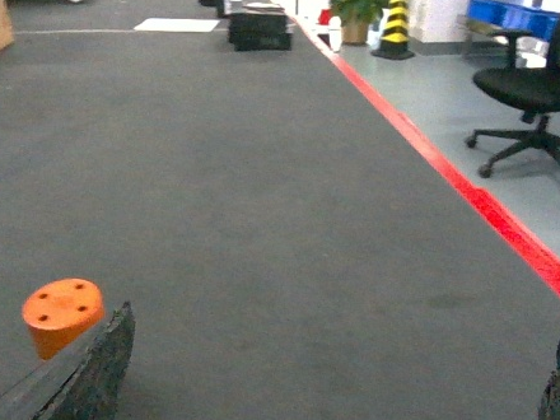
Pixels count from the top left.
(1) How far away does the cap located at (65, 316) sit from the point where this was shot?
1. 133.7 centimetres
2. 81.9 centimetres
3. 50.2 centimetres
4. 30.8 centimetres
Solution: 4.
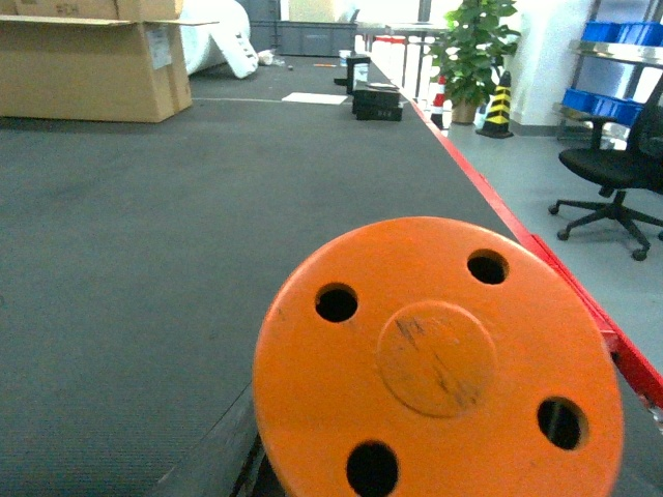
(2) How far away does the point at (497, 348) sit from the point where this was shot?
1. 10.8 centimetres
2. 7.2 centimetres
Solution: 2.
